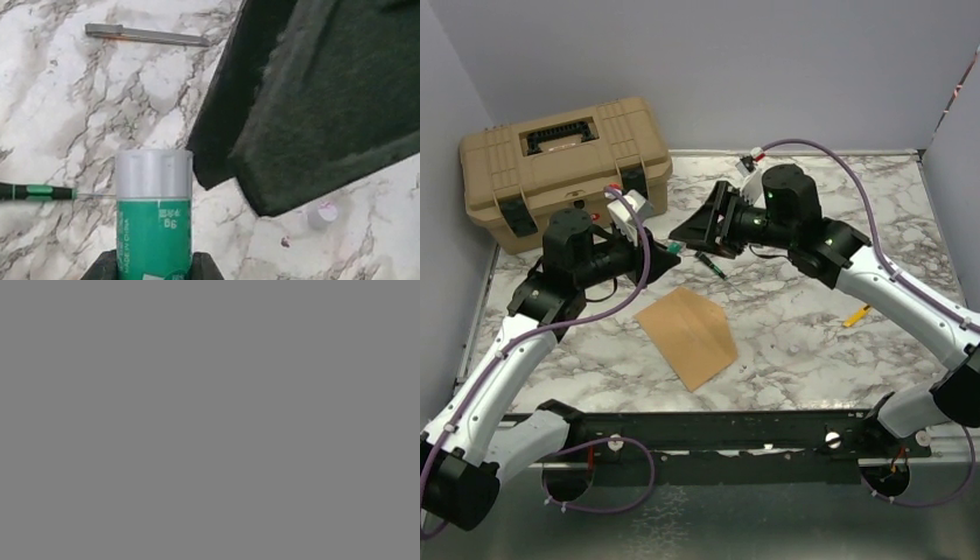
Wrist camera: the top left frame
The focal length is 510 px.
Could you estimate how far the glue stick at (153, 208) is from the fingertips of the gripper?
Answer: 2.8 centimeters
